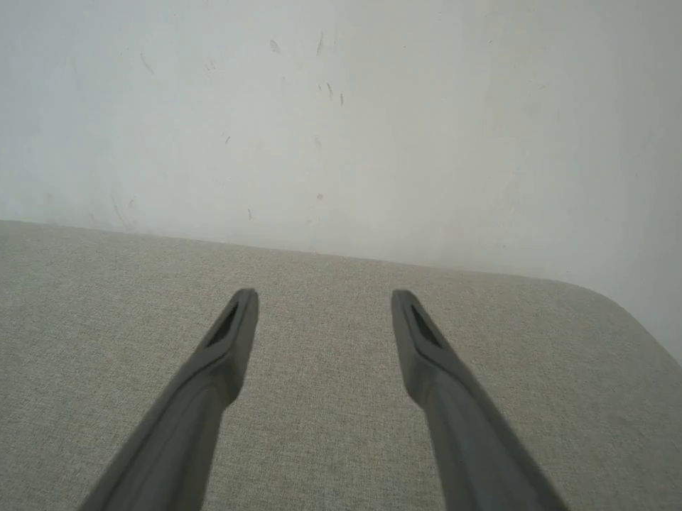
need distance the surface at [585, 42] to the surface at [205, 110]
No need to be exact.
52 cm
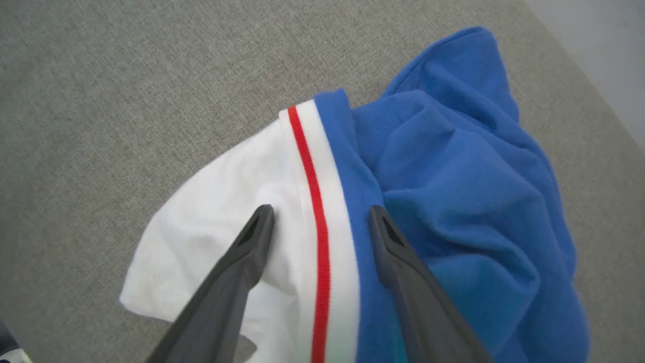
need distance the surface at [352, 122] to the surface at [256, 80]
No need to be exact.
7 cm
